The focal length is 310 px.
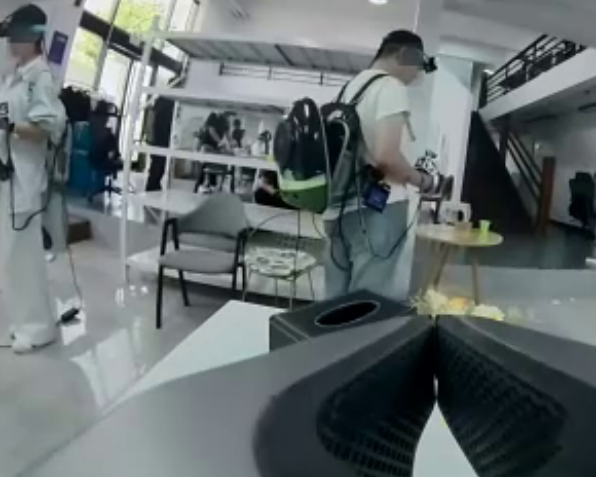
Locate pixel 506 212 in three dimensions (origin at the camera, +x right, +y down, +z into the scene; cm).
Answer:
(330.3, -30.5, 424.8)

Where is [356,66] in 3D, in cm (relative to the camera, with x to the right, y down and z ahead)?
(36.9, -130.4, 214.6)

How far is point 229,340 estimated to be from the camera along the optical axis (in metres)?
0.582

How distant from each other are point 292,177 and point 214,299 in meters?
1.631

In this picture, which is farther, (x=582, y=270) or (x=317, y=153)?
(x=582, y=270)

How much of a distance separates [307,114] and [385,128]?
0.279 m

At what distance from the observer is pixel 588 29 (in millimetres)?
1512

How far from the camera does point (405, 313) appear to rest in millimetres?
484

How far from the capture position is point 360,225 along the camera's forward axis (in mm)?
1202

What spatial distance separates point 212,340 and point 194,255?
150.7 centimetres

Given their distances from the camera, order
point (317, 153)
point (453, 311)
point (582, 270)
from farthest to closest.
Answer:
point (582, 270) > point (317, 153) > point (453, 311)

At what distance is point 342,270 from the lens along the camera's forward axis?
4.384ft

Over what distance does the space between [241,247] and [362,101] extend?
1123mm

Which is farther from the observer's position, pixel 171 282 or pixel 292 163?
pixel 171 282

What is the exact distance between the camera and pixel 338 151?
105.1 centimetres

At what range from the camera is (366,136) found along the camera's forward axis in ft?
3.525

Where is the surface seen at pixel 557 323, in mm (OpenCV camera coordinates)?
(1939, 811, 1893)

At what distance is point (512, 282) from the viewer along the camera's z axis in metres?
2.421

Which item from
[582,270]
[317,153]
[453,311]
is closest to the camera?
[453,311]

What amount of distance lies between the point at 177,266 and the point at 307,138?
117.9cm

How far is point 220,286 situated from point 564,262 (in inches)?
129.21

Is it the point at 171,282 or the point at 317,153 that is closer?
the point at 317,153

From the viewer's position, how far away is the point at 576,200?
3.463 meters
